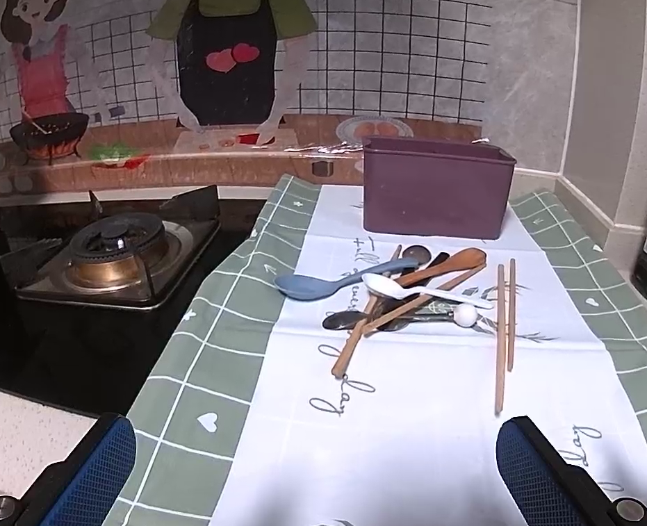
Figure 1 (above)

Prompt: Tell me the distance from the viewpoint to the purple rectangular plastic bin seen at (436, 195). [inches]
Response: Looks like 19.5 inches.

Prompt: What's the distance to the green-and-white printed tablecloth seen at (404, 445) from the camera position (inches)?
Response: Estimated at 9.9 inches.

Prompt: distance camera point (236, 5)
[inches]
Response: I'd estimate 21.8 inches.

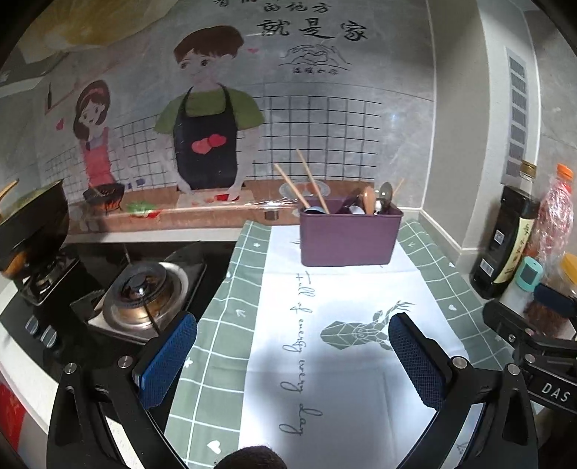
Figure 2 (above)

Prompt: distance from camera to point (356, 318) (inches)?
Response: 12.0 inches.

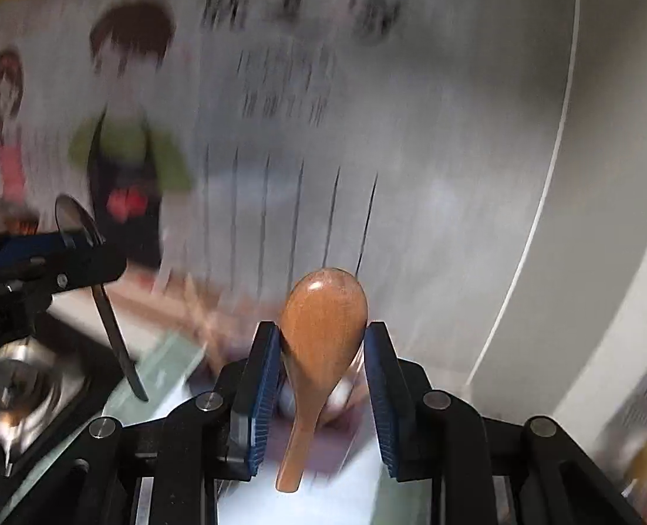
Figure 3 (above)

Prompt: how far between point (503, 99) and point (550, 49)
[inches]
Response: I get 3.1 inches.

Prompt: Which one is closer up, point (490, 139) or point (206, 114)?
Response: Point (490, 139), I think.

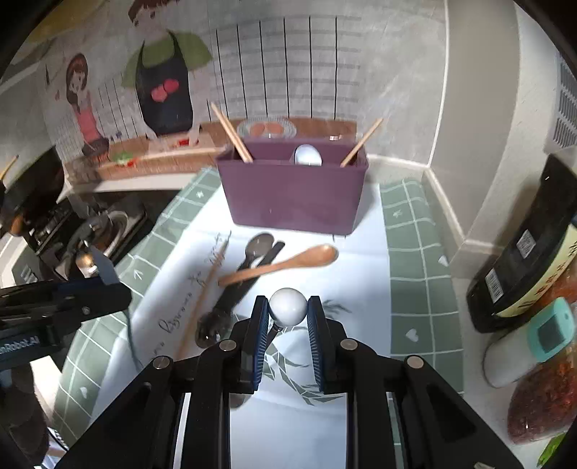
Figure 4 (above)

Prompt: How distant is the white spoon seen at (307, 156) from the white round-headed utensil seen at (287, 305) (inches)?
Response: Just about 8.9 inches.

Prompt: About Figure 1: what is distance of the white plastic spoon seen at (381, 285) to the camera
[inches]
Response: I'd estimate 15.2 inches.

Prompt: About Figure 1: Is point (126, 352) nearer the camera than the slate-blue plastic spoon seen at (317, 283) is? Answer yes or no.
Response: yes

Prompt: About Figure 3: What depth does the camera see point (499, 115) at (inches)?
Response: Point (499, 115) sits about 12.0 inches away.

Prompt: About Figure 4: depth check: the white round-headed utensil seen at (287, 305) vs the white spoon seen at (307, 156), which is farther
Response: I'd go with the white spoon.

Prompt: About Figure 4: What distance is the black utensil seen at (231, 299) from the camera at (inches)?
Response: 9.4 inches from the camera.

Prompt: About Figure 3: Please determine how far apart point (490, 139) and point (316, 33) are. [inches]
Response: It's about 8.1 inches.

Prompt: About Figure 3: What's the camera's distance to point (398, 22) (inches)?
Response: Maybe 11.3 inches.

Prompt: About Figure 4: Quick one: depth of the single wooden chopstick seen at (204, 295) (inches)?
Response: Looks like 9.7 inches.

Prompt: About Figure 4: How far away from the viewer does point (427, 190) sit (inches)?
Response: Around 12.6 inches.

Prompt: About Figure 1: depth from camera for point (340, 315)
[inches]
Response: It's roughly 14.4 inches from the lens.

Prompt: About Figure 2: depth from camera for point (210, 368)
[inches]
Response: The depth is 8.8 inches.

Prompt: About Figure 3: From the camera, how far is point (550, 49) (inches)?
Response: I'd estimate 10.1 inches.

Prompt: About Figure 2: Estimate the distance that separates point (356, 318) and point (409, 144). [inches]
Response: Estimated: 16.2 inches.

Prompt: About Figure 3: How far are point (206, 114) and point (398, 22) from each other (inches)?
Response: About 9.3 inches.

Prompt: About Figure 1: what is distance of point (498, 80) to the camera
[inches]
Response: It's roughly 22.3 inches from the lens.

